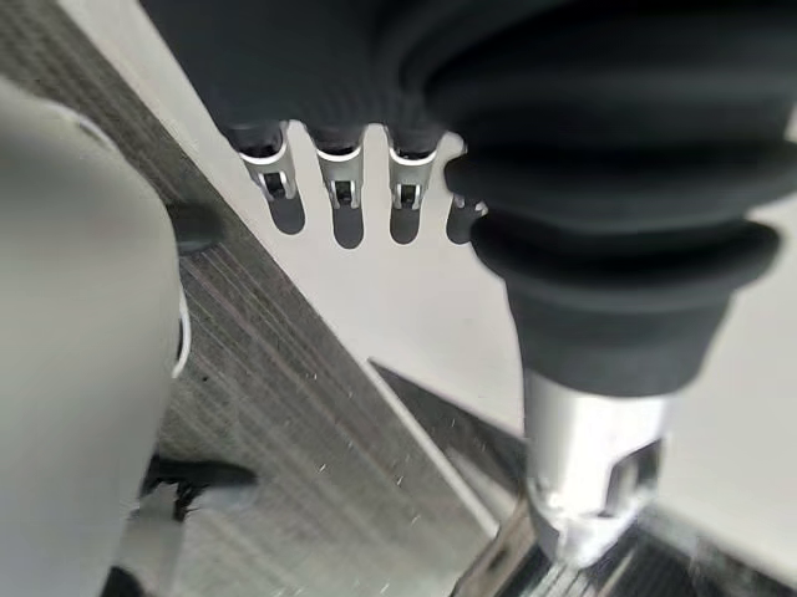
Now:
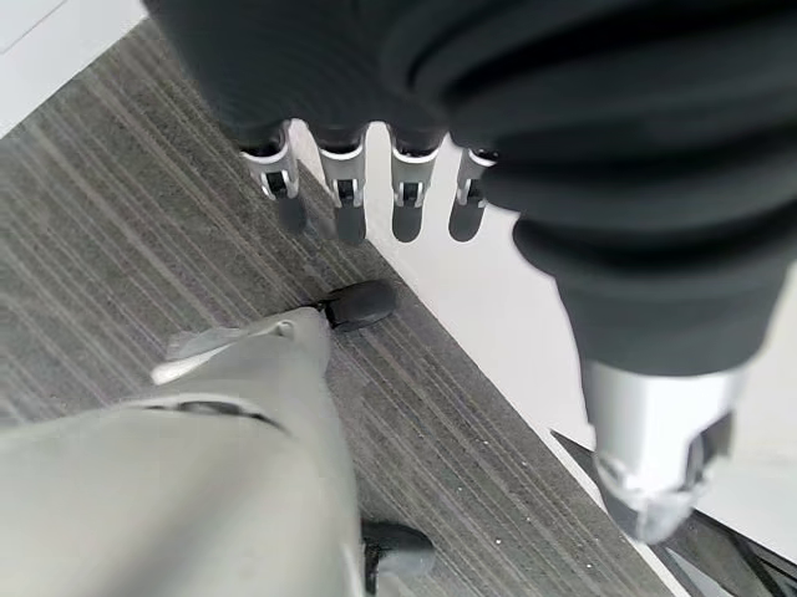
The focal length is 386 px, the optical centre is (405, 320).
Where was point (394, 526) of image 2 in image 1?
[215, 465]
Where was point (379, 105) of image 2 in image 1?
on the gripper
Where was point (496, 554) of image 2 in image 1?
[319, 479]
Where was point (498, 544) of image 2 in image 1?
[322, 470]
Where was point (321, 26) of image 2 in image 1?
on the gripper
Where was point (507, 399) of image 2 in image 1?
[337, 338]
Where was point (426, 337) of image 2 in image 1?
[256, 273]
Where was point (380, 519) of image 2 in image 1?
[200, 459]
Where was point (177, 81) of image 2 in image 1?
out of view
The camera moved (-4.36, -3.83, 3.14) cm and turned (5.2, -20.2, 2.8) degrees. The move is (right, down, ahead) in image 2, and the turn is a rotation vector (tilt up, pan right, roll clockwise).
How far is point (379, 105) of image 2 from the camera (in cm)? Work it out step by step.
Match in image 1: it moves with the camera, so can't triangulate
Depth: about 6.2 cm
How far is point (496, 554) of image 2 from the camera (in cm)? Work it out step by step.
Match in image 1: (319, 479)
Lens distortion: small
With the camera's turn undone = (319, 479) rotated by (-5.2, 20.2, -2.8) degrees = (465, 520)
Parallax in y = 520 - 554 = -34 px
Pixels from centre = 520 - 320 = 200 px
Depth = (focal length * move down - pixels from centre * move ahead) / parallax = (386 * (-3.83) - 200 * 3.14) / (-34) = (-1478.38 - 628) / (-34) = -2106.38 / (-34) = 62.0 cm
